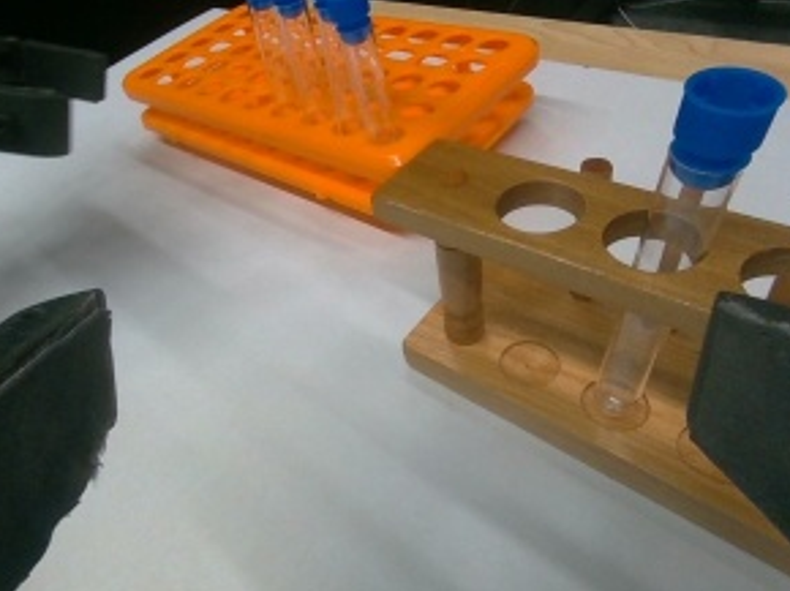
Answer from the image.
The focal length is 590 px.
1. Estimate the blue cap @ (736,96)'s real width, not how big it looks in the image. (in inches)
roughly 0.6 inches
